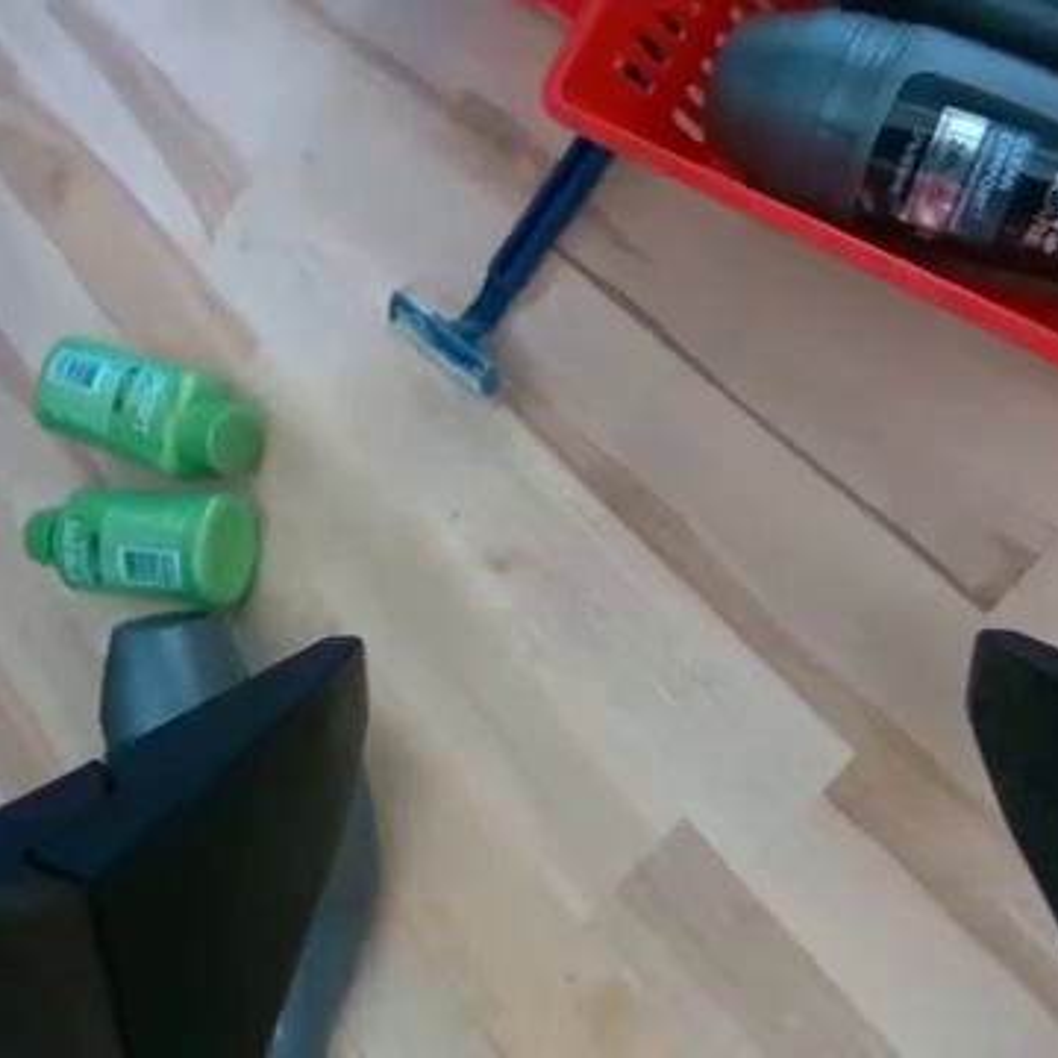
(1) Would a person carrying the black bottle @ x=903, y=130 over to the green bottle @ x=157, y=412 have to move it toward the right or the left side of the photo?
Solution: left
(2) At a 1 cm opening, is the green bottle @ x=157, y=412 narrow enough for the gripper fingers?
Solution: no
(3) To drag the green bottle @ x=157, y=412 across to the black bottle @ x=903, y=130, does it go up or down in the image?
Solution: up
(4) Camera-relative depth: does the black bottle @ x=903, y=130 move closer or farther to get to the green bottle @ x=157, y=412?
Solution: farther
